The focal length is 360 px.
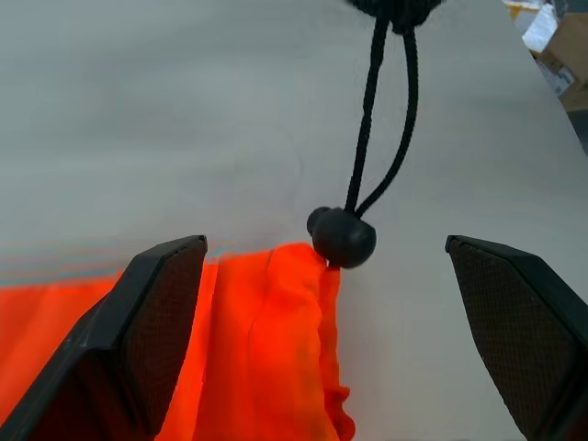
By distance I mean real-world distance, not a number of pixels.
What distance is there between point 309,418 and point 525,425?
0.181 ft

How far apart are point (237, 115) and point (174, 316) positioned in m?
0.139

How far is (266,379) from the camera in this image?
108 mm

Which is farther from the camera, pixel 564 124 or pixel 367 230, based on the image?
pixel 564 124

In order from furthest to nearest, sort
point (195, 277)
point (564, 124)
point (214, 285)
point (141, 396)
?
point (564, 124) → point (214, 285) → point (195, 277) → point (141, 396)

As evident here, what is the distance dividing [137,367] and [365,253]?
0.199 feet

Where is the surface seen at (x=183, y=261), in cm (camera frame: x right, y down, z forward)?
(-2.6, 0.9, 8.6)

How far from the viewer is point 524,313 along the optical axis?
2.75 inches

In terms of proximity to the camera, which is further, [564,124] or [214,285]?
[564,124]

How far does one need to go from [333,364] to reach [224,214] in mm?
79

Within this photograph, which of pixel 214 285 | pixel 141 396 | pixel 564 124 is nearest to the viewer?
pixel 141 396

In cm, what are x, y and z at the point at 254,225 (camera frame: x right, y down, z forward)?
(-1.7, 0.2, 15.9)

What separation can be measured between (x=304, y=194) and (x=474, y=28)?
0.204m

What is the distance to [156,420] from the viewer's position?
7.0cm

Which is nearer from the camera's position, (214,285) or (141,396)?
(141,396)

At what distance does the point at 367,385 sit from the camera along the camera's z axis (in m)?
0.121

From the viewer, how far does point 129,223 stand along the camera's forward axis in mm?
154

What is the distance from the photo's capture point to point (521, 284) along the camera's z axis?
0.233 feet

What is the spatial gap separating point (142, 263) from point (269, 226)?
8.7 centimetres

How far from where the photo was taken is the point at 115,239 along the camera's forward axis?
0.492 feet

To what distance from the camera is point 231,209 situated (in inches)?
6.42

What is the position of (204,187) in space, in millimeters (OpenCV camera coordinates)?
(-41, -16, 167)

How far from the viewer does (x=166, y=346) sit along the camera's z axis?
7.4 centimetres
